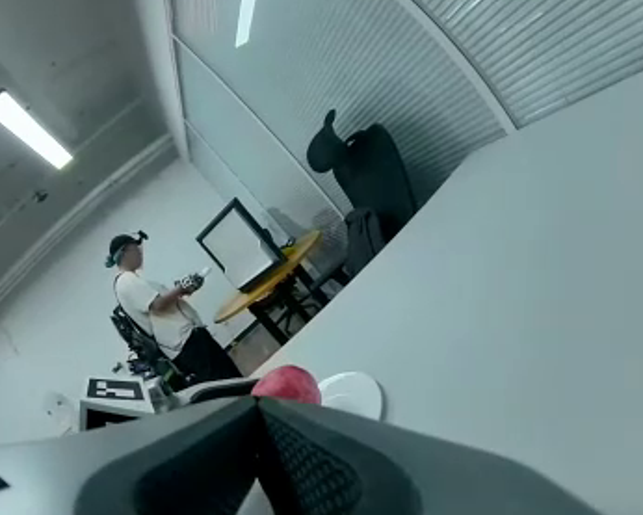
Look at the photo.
the apple camera distance = 0.26 m.
